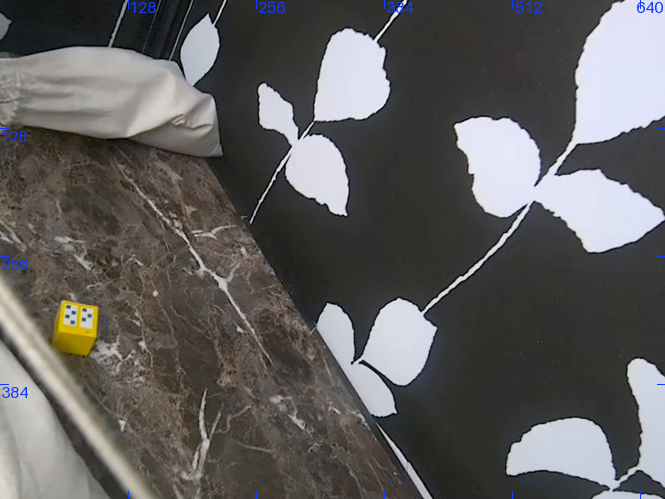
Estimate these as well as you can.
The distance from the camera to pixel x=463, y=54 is 18.9 inches.
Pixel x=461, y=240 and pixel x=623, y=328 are 5.6 inches apart.
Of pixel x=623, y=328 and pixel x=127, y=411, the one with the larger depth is pixel x=623, y=328.
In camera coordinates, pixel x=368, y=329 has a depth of 22.2 inches.
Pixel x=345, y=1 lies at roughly 21.6 inches from the camera.
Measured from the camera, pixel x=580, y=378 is 17.5 inches away.
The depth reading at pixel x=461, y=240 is 19.5 inches.
